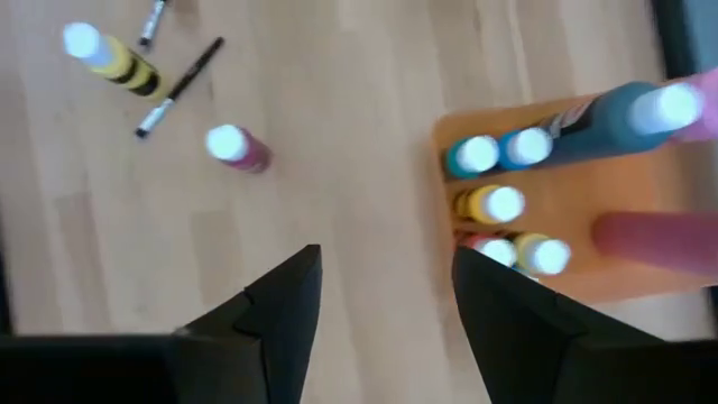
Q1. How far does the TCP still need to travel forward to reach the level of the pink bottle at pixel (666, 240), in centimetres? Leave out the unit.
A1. 17.0

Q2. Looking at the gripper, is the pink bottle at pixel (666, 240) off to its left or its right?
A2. right

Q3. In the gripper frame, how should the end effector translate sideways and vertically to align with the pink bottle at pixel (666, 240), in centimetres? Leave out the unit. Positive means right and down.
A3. 24.3, 8.0

